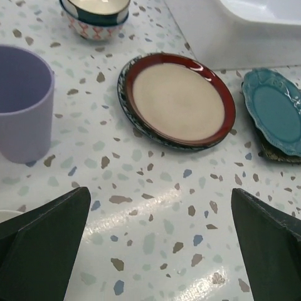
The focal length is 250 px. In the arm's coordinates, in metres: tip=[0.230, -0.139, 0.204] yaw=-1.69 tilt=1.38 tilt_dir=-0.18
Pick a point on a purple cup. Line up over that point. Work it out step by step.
Purple cup: pixel (9, 100)
Going straight down, the gripper lands at: (118, 245)
Gap right in the image ≈ -0.150 m
Gap up in the image ≈ 0.143 m
Image right, in the arm's axes = (cos(yaw), sin(yaw)) = (cos(-1.69), sin(-1.69)) = (-0.119, -0.993)
Image up, in the arm's axes = (-sin(yaw), cos(yaw)) = (0.993, -0.119)
Move = gap right * image right + gap up * image up = -0.150 * (-0.119, -0.993) + 0.143 * (0.993, -0.119) = (0.160, 0.132) m
Goal = tip + move = (0.230, -0.139) + (0.160, 0.132) = (0.390, -0.007) m
Length of the move = sqrt(0.160^2 + 0.132^2) = 0.207 m
Lined up before moving (within 0.02 m)? 0.207 >= 0.02, so no
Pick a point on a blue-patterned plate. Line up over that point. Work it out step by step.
Blue-patterned plate: pixel (124, 94)
Going straight down, the gripper lands at: (118, 245)
Gap right in the image ≈ -0.018 m (as if seen from straight overhead; perspective puts the point's pixel right of the landing spot)
Gap up in the image ≈ 0.221 m
Image right, in the arm's axes = (cos(yaw), sin(yaw)) = (cos(-1.69), sin(-1.69)) = (-0.119, -0.993)
Image up, in the arm's axes = (-sin(yaw), cos(yaw)) = (0.993, -0.119)
Move = gap right * image right + gap up * image up = -0.018 * (-0.119, -0.993) + 0.221 * (0.993, -0.119) = (0.222, -0.008) m
Goal = tip + move = (0.230, -0.139) + (0.222, -0.008) = (0.452, -0.147) m
Length of the move = sqrt(0.222^2 + (-0.008)^2) = 0.222 m
Lined up before moving (within 0.02 m)? 0.222 >= 0.02, so no
